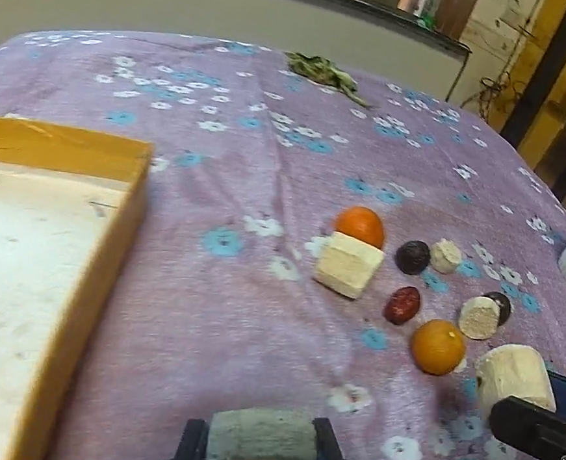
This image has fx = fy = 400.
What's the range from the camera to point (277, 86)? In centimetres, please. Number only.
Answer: 49.1
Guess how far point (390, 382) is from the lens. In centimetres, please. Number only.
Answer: 19.5
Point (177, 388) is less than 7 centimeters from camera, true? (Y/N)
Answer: N
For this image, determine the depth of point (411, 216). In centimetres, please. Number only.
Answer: 33.0
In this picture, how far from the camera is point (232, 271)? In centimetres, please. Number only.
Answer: 22.1
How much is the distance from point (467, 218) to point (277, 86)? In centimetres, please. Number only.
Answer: 27.8
